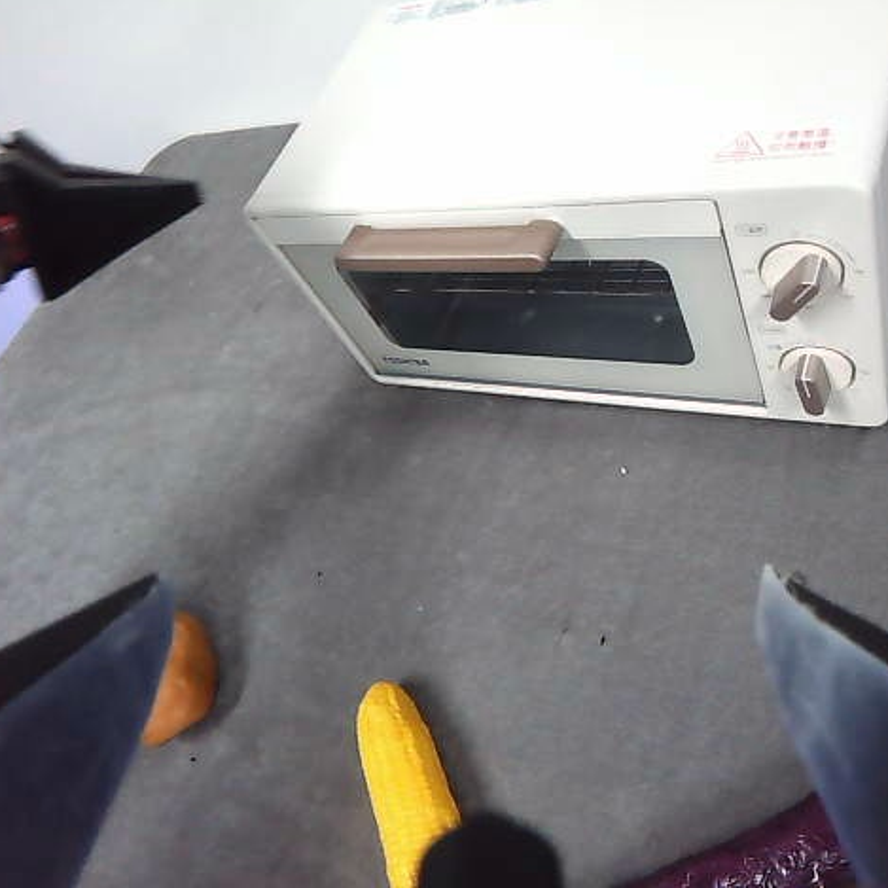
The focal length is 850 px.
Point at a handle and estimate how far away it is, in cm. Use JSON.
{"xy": [489, 248], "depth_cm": 43.6}
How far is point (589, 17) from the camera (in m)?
0.50
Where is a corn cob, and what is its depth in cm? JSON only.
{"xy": [413, 803], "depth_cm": 44.5}
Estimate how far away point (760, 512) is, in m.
0.51
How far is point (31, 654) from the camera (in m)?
0.10
